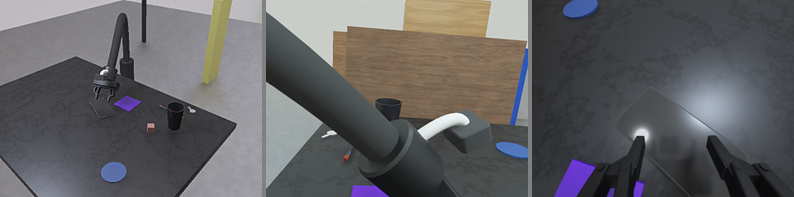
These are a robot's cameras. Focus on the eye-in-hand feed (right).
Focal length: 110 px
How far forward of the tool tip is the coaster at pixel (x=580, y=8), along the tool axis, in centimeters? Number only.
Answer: 24.5
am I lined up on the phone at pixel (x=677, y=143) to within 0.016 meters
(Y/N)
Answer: N.
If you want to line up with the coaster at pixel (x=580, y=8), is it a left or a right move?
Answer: left
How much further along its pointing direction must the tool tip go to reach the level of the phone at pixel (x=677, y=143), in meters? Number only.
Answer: 0.024
